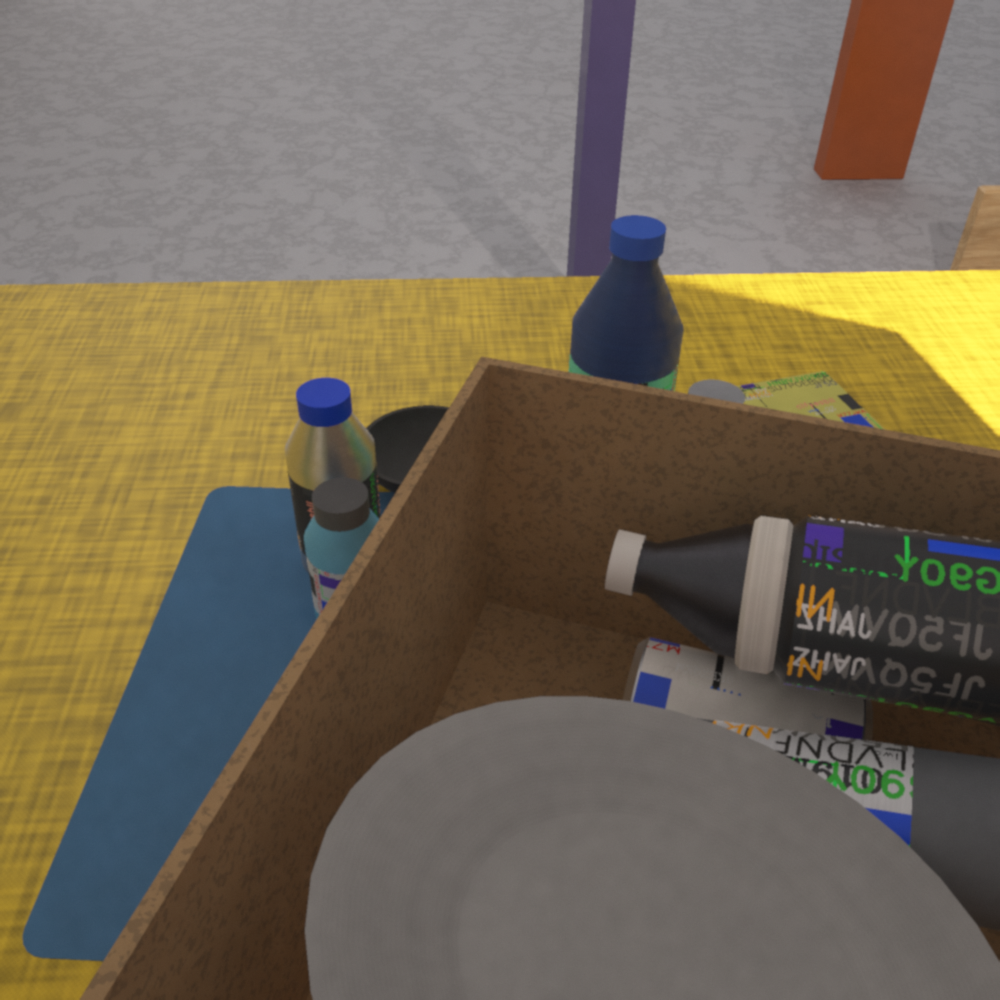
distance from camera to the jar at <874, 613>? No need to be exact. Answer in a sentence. It's about 360 mm away.
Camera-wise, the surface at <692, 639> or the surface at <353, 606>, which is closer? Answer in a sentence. The surface at <353, 606> is closer.
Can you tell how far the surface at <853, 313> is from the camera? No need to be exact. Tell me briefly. Approximately 874 mm.
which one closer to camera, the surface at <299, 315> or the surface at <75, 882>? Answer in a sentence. That's the surface at <75, 882>.
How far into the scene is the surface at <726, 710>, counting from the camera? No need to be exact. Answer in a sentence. Its depth is about 443 mm.
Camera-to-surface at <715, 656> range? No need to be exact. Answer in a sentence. Its depth is about 470 mm.
